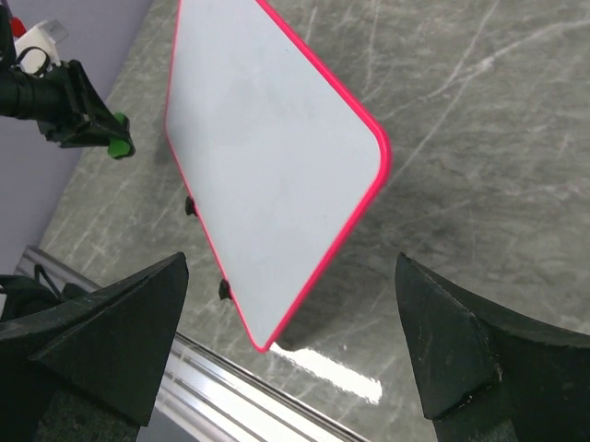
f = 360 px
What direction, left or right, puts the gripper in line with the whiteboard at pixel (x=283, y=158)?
Pretty sure it's left.
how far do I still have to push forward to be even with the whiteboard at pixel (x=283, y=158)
Something like 158 millimeters.
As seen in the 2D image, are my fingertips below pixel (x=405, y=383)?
No.
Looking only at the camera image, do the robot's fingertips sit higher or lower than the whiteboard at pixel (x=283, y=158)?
The robot's fingertips are lower in the camera image.
